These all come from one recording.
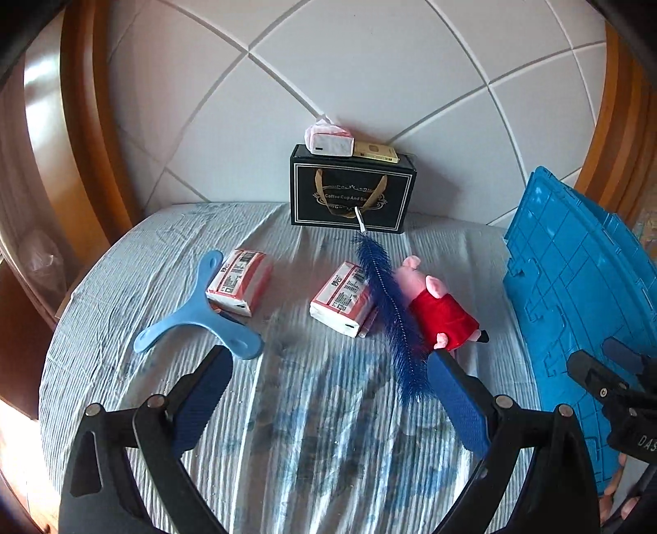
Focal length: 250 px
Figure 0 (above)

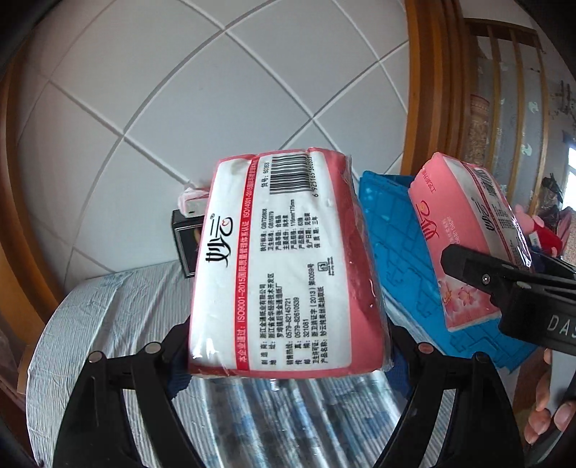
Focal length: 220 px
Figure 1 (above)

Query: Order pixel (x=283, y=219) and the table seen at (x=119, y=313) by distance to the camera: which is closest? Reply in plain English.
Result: Measured from the camera, the closer of pixel (x=283, y=219) and the table seen at (x=119, y=313) is pixel (x=283, y=219).
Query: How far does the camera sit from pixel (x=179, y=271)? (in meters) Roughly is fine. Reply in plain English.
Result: From where the picture was taken, pixel (x=179, y=271) is about 0.64 m away.
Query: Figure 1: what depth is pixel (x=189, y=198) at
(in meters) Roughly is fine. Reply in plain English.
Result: The camera is separated from pixel (x=189, y=198) by 0.52 m.
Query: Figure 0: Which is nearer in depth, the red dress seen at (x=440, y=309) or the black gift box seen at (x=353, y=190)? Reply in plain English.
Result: Out of the red dress seen at (x=440, y=309) and the black gift box seen at (x=353, y=190), closest to the camera is the red dress.
